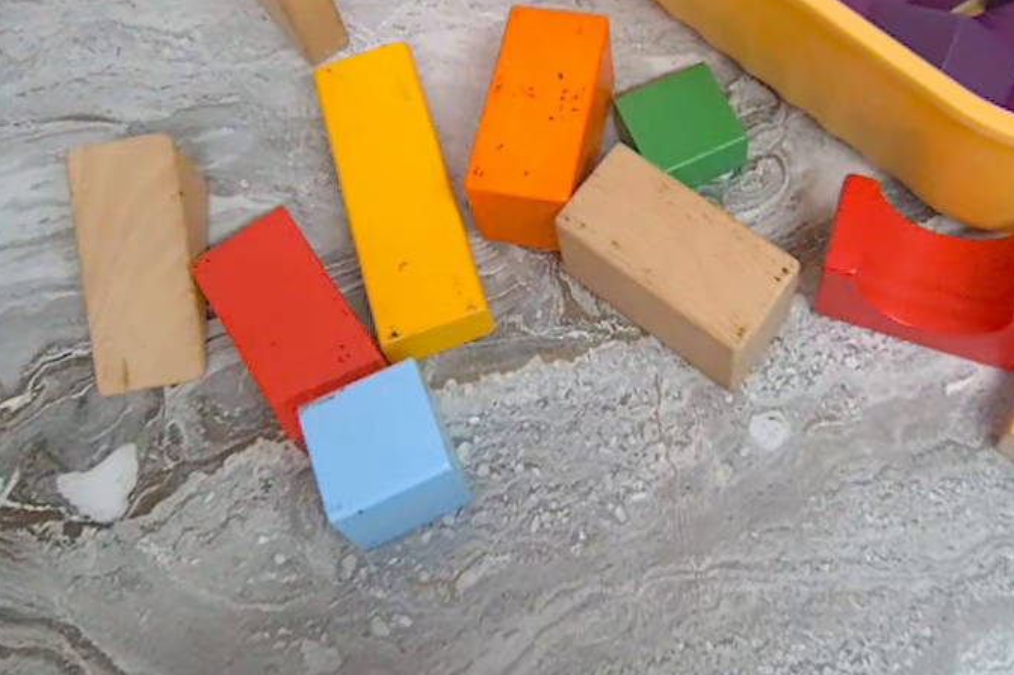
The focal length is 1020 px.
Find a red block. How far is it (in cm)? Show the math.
Position in the image: (271, 292)
Edge pixels: (241, 356), (338, 292)
Size in the image = √((338 − 241)² + (356 − 292)²) = 116 px
Physical size ≈ 2.9 cm
Depth = focal length × physical size ÷ size in the image = 1020 × 2.9 ÷ 116 = 25.5 cm
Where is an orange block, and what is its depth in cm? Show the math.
Position in the image: (543, 121)
Edge pixels: (511, 242), (573, 12)
Size in the image = √((573 − 511)² + (242 − 12)²) = 238 px
Physical size ≈ 6.5 cm
Depth = focal length × physical size ÷ size in the image = 1020 × 6.5 ÷ 238 = 27.9 cm
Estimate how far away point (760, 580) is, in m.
0.256
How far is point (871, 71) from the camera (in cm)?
25.4
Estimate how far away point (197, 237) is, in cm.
29.0
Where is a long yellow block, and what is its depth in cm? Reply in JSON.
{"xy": [392, 178], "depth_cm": 28.9}
